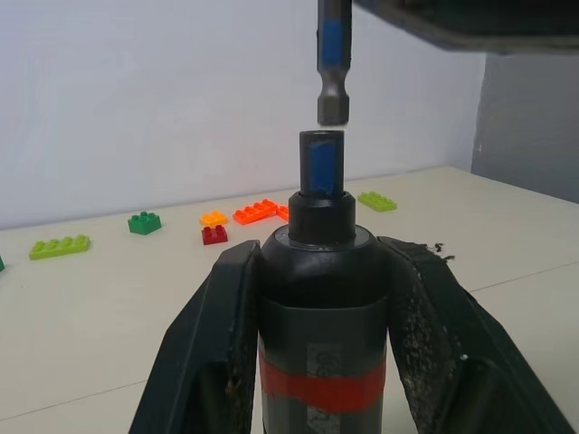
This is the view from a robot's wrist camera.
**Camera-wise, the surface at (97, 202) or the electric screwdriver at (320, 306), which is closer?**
The electric screwdriver at (320, 306)

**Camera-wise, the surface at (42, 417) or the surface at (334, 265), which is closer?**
The surface at (334, 265)

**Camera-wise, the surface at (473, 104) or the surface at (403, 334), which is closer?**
The surface at (403, 334)

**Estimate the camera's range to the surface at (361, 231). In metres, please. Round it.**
Roughly 0.09 metres

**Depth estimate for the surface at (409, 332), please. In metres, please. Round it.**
Roughly 0.07 metres

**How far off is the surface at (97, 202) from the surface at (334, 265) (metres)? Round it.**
Roughly 0.58 metres

